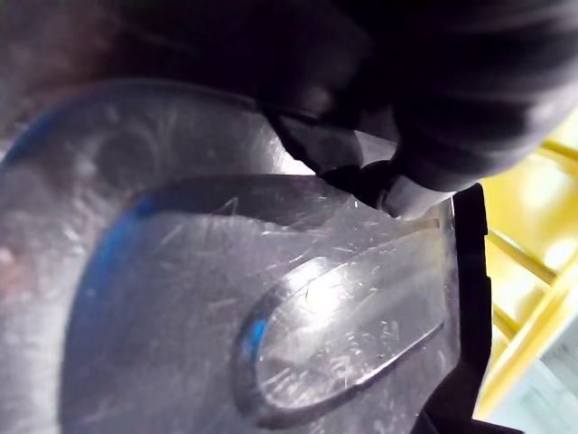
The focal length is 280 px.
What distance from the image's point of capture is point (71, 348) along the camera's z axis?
58mm

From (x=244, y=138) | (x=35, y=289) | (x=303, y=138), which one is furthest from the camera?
(x=303, y=138)

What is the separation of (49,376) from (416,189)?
0.320 ft

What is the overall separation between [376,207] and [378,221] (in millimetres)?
32

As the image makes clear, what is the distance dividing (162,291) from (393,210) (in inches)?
3.16

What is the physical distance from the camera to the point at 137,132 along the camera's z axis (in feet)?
0.205

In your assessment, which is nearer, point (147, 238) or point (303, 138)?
point (147, 238)

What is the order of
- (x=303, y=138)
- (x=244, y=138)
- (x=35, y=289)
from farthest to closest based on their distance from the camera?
(x=303, y=138)
(x=244, y=138)
(x=35, y=289)

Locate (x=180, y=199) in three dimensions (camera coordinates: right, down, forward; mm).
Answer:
(-28, -9, 70)

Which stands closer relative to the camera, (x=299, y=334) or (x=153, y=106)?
(x=153, y=106)

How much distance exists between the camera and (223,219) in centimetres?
8.2

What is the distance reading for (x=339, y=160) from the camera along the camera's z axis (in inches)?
4.54

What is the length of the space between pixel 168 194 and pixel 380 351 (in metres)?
0.139

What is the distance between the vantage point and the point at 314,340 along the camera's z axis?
0.115 meters

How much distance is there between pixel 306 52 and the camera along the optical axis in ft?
0.244

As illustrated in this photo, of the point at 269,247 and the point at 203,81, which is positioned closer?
the point at 203,81

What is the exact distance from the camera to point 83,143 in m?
0.059

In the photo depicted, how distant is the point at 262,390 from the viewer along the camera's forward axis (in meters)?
0.097

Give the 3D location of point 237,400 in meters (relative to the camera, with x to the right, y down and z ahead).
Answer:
(-0.018, 0.053, 0.089)

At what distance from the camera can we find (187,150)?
70 millimetres

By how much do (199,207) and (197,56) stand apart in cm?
3.5

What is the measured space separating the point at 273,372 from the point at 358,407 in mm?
76

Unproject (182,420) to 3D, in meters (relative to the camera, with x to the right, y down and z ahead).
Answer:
(-0.032, 0.054, 0.081)
